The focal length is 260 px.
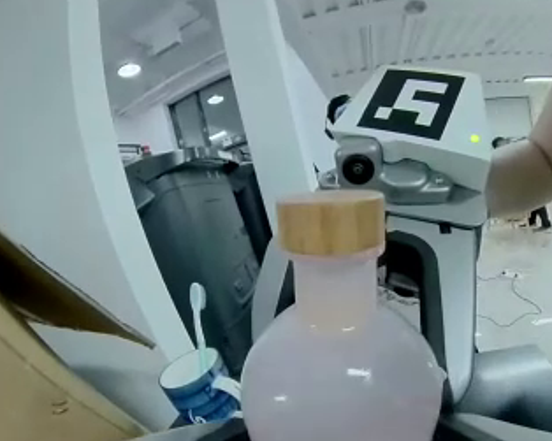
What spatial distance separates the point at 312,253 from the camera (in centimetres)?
7.6

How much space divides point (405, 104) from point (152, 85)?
27.104ft

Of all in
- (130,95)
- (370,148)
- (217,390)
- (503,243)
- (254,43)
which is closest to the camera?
(370,148)

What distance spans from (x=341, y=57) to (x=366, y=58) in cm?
43.9

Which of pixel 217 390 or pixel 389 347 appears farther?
pixel 217 390

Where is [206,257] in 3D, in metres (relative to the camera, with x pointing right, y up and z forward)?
(-0.235, -0.119, 0.906)

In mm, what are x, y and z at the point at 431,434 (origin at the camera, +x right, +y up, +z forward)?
(56, -80, 67)

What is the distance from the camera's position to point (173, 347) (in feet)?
2.03

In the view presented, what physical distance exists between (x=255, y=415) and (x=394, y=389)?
0.164 feet

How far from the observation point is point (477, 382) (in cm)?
20.0

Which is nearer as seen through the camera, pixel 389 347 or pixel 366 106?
pixel 389 347

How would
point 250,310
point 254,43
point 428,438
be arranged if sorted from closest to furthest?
point 428,438, point 250,310, point 254,43

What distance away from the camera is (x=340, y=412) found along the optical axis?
0.07 m

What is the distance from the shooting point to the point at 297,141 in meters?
1.28

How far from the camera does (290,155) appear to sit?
130.1cm

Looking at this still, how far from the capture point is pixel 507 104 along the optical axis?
415.0 cm

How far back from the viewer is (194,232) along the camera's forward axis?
897mm

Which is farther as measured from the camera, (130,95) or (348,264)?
(130,95)

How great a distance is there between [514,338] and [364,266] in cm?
189.8

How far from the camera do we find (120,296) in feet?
1.95

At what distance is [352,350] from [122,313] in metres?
0.69

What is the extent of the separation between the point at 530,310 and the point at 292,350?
2.21 meters

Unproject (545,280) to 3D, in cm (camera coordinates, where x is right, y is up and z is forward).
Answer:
(225.2, -38.7, 148.0)
